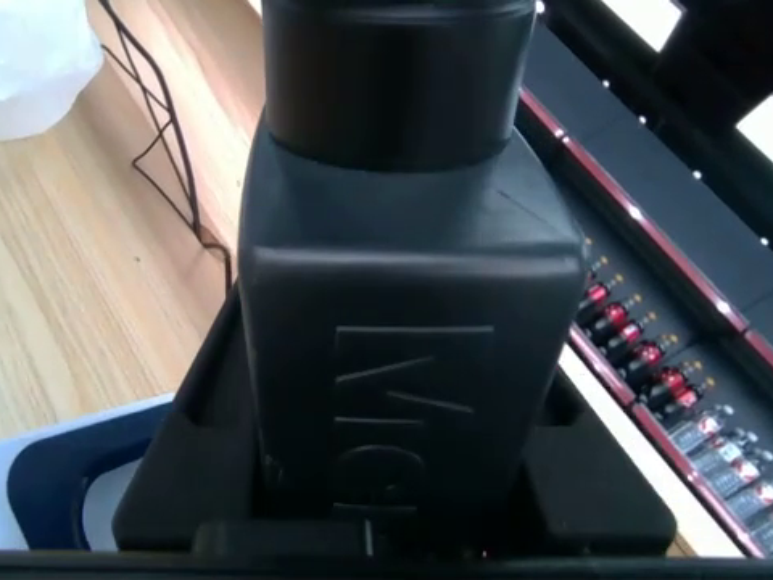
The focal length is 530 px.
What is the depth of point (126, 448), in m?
0.128
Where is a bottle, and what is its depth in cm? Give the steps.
Position in the image: (698, 429)
Edge pixels: (675, 444), (730, 408)
Size in pixels = sqrt((730 - 675)^2 + (444 - 408)^2) = 66 px
Physical size: about 21.4 cm
Depth = focal length * physical size / size in pixels = 530 * 21.4 / 66 = 171.8 cm
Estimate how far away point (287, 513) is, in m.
0.077
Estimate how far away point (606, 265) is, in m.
1.945
